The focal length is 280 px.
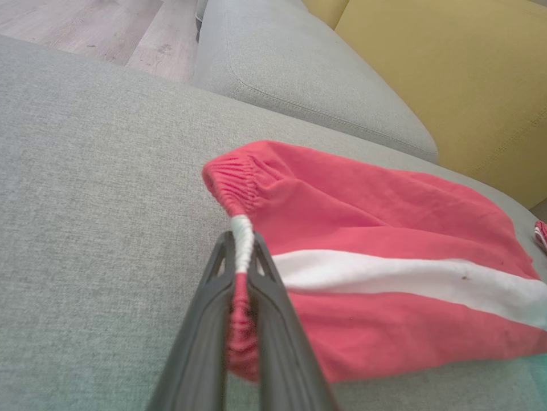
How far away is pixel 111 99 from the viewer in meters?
0.224

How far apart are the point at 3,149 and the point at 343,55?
0.873 metres

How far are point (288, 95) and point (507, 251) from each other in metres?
0.412

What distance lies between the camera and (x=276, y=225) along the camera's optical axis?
129 millimetres

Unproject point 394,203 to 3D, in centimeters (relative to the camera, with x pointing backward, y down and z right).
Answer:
(-18.7, -0.1, 7.6)

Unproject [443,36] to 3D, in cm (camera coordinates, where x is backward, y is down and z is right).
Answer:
(-84.4, -47.8, 47.7)

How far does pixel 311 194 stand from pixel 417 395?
0.132 meters

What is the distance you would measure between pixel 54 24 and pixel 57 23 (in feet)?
0.070

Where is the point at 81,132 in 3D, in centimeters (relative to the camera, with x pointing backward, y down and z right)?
(-17.9, -5.1, -13.3)

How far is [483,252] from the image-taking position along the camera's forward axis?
0.630 ft

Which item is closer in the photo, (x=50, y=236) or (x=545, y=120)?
(x=50, y=236)

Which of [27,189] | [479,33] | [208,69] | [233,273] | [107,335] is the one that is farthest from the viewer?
[479,33]

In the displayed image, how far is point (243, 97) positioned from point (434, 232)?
15.87 inches

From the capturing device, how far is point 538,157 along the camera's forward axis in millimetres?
654

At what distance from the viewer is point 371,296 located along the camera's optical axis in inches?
5.05

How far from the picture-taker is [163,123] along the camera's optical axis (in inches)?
8.92

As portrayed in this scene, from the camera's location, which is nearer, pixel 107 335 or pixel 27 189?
pixel 107 335

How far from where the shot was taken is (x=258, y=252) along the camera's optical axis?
3.54 inches

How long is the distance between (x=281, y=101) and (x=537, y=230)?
0.425 metres

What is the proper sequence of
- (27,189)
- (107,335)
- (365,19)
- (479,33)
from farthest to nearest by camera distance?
(365,19)
(479,33)
(27,189)
(107,335)

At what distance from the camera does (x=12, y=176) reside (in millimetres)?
136

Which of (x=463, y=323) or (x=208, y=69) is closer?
(x=463, y=323)

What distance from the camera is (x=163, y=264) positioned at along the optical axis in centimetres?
14.2
